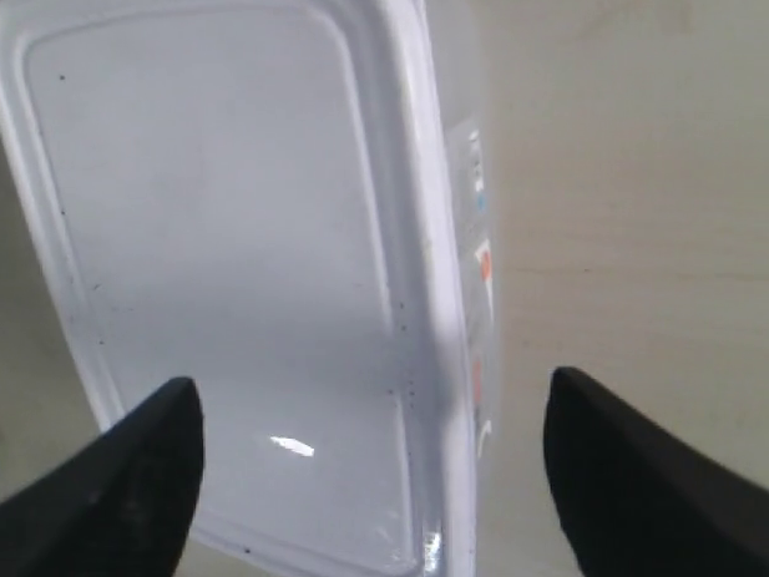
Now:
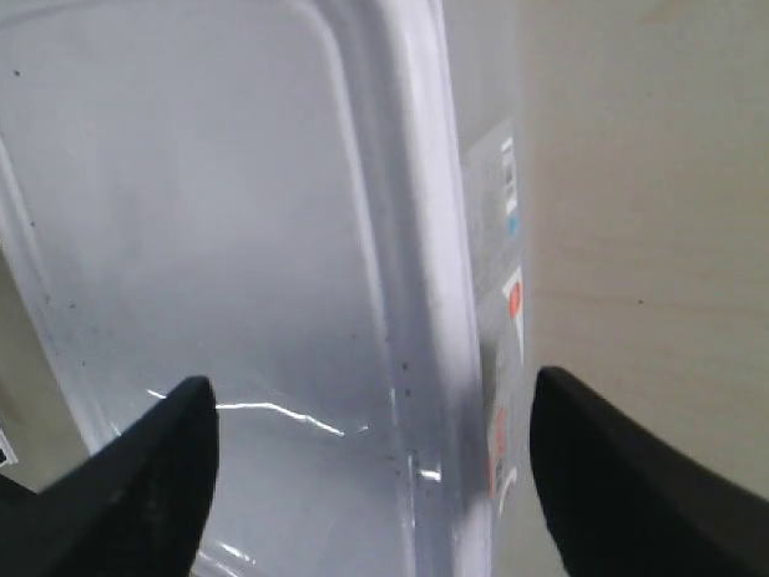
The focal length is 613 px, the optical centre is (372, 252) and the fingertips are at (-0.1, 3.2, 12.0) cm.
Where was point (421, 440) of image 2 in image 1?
[415, 371]
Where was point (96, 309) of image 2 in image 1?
[120, 289]
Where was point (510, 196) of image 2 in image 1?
[478, 177]
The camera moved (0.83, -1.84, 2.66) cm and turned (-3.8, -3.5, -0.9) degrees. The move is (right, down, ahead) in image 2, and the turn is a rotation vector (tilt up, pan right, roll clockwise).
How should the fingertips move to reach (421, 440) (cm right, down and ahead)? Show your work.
Match in image 1: (415, 371)
Lens distortion: small
Without the rotation = (415, 371) rotated by (3.8, 3.5, 0.9) degrees = (451, 331)
Disparity in y = 331 − 440 = -109 px
Pixels from centre = 331 − 252 = 79 px
Depth = (focal length × move down − pixels from centre × move ahead) / disparity = (613 × (-1.84) − 79 × 2.66) / (-109) = (-1127.92 − 210.14) / (-109) = -1338.06 / (-109) = 12.3 cm
Right of the camera = (x − centre x) × depth / focal length = (421 − 372) × 12.3 / 613 = 1.0 cm
Down from the camera = (y − centre y) × depth / focal length = (440 − 252) × 12.3 / 613 = 3.8 cm
Offset = (right, down, depth) − fingertips = (1.0, 3.8, 12.3) − (-0.1, 3.2, 12.0) = (1.1, 0.6, 0.3) cm
Would the fingertips close on that exact spot? yes
